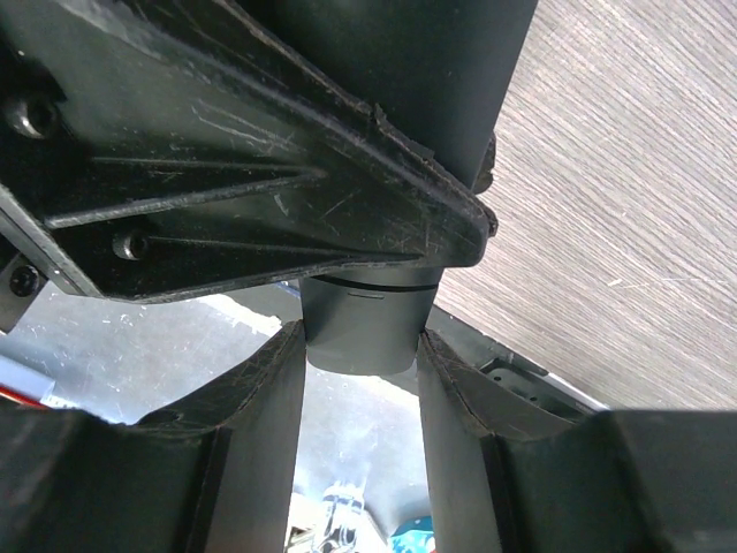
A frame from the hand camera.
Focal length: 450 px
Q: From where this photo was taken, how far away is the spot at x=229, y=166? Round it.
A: 8 cm
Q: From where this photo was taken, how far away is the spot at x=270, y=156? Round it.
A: 7 cm
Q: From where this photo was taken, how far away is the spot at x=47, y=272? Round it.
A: 9 cm
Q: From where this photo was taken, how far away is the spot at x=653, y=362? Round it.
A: 33 cm
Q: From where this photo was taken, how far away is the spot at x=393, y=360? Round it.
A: 15 cm
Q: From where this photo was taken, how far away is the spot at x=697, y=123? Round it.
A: 22 cm
